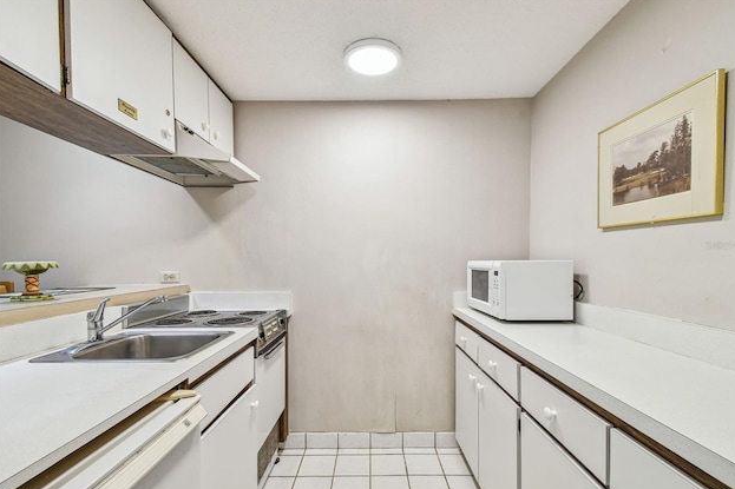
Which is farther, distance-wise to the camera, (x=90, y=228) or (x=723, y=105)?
(x=90, y=228)

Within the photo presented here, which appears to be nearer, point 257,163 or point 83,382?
point 83,382

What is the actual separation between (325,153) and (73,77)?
1314mm

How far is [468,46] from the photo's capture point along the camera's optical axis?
1.58 metres

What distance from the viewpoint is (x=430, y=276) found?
7.05 ft

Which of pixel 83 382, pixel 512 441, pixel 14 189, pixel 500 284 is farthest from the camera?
pixel 14 189

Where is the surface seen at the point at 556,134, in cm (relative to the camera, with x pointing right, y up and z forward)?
(114, 66, 187)

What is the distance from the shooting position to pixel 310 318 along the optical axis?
216cm

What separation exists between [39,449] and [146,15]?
5.10 feet

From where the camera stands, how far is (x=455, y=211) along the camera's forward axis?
2.15 metres

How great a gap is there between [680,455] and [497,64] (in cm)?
183

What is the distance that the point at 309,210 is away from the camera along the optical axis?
84.8 inches

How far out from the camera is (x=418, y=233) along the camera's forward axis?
2.15m

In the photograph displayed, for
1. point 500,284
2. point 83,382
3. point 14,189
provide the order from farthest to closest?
point 14,189 → point 500,284 → point 83,382

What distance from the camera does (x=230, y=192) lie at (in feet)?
7.08

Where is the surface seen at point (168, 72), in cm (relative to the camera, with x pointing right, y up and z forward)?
(-93, 80, 146)

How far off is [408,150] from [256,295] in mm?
1442

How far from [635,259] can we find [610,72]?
87cm

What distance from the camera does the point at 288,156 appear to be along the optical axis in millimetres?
2157

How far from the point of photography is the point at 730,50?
95 centimetres

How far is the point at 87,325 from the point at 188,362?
61cm

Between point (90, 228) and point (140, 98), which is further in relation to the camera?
point (90, 228)

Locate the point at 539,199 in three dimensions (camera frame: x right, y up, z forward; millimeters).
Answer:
(1131, 294, 2034)
